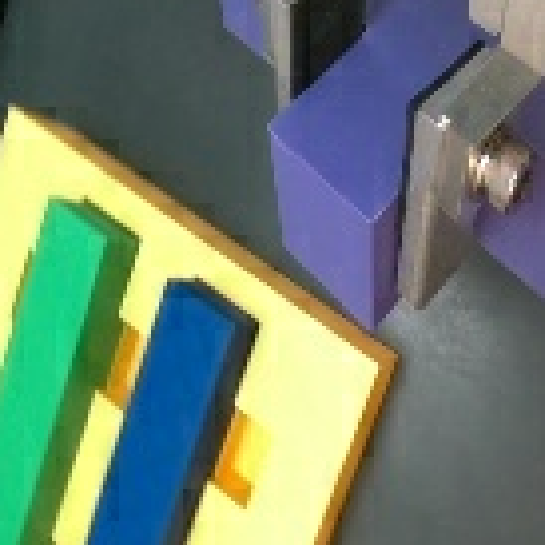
[INFO] the spot at (196,487) camera depth (cm): 30.6
[INFO] front-most of the spot at (535,531), the spot at (121,81): spot at (535,531)
[INFO] line length the spot at (196,487) to the spot at (491,431) (cm): 15.3
[INFO] range to the spot at (45,336) (cm): 31.7
[INFO] sensor-to-spot at (125,427) distance (cm): 30.0
[INFO] measured depth of the spot at (491,431) (cm): 31.4
